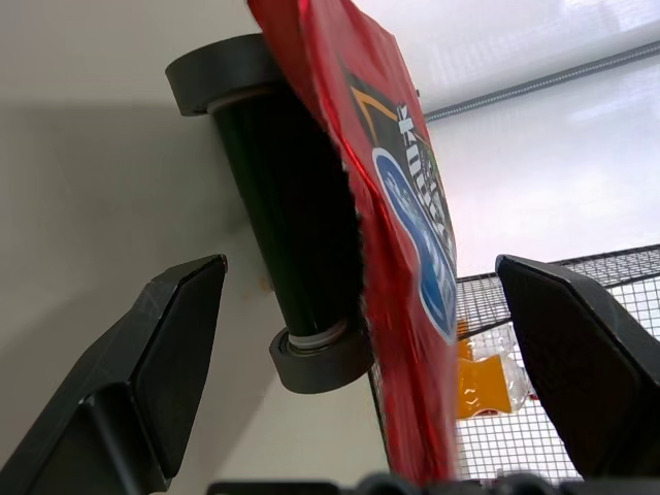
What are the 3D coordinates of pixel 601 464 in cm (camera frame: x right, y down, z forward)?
(4.6, 3.7, 6.8)

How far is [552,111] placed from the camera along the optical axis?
771mm

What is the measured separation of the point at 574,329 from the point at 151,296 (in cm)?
7.9

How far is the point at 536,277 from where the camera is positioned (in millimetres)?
89

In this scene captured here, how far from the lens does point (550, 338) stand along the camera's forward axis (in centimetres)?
8.3

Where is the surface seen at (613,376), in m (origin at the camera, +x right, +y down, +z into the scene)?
(0.046, 0.021, 0.065)

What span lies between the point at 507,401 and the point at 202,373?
15.11 inches

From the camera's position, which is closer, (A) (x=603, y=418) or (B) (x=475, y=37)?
(A) (x=603, y=418)

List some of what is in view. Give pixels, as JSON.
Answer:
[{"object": "conveyor", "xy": [294, 249]}]

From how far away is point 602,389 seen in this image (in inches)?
2.66

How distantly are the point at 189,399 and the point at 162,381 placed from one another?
0.039ft

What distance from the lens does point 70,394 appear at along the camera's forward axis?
5.9 centimetres

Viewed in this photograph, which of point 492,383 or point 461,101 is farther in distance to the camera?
point 461,101

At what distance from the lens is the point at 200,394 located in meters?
0.09

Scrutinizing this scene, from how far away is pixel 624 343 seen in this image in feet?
0.21

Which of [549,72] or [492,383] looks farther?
[549,72]

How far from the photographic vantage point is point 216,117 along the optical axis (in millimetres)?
117

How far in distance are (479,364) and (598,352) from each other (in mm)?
380
